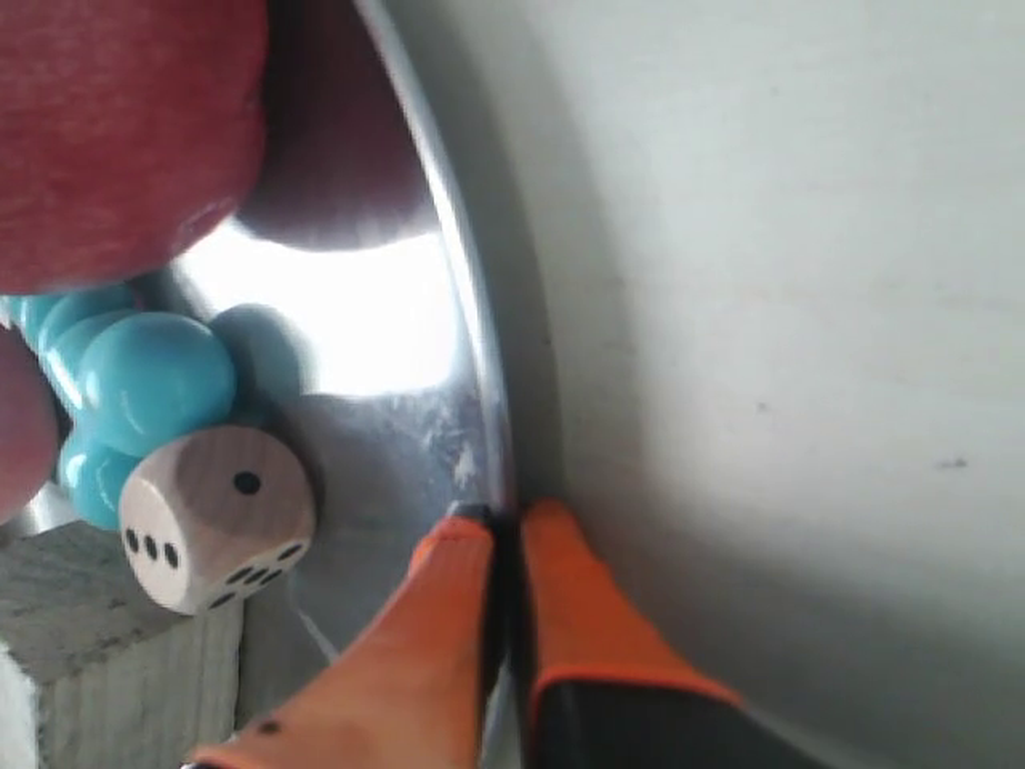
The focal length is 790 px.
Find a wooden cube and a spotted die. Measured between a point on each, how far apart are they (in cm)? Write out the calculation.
Wooden cube: at (112, 681), depth ~ 15.7 cm
Spotted die: at (218, 518), depth ~ 14.5 cm
Offset across the image ~ 4.3 cm
Depth offset = 15.7 - 14.5 = 1.2 cm
Total distance = sqrt(offset across the image**2 + depth offset**2) = sqrt(4.3**2 + 1.2**2) = 4.5 cm
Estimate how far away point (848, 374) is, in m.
0.088
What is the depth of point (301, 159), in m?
0.139
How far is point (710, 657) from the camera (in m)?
0.107
